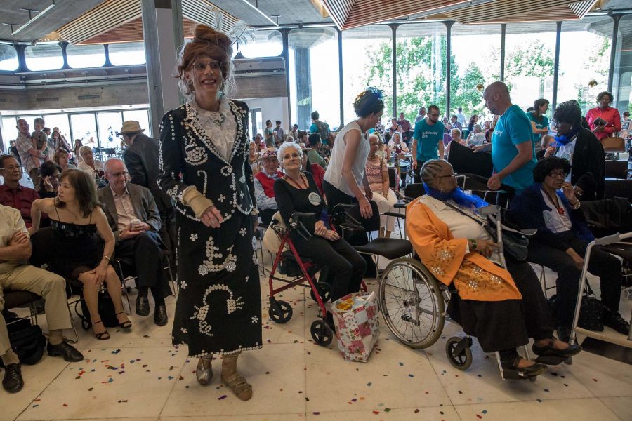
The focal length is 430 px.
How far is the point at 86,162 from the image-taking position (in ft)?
18.2

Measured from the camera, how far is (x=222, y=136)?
205 centimetres

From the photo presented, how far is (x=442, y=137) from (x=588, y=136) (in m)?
2.52

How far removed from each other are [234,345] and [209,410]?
33 centimetres

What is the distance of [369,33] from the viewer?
13781mm

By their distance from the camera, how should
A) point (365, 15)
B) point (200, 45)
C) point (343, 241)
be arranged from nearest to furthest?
point (200, 45) → point (343, 241) → point (365, 15)

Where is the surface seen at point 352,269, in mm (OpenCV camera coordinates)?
(239, 393, 2854)

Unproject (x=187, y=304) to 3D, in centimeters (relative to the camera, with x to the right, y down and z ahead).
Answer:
(-64, 47, 214)

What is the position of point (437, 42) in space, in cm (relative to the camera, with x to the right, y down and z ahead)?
(385, -532, 1363)

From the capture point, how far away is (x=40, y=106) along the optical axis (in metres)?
15.8

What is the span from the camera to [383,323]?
3.11m

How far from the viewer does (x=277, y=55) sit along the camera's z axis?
46.5ft

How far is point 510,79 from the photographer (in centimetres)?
1355

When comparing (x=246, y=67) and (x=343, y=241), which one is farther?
(x=246, y=67)

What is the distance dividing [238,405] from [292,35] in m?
13.5

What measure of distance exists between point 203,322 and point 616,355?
1.93 metres

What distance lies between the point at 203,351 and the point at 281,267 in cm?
112

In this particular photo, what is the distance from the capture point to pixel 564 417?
2.00m

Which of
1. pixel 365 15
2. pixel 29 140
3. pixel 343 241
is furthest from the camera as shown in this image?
pixel 365 15

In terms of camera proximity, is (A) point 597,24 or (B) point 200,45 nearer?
(B) point 200,45

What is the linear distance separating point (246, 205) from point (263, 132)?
41.2ft

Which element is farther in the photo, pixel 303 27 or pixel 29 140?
pixel 303 27

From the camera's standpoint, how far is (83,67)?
15430 mm
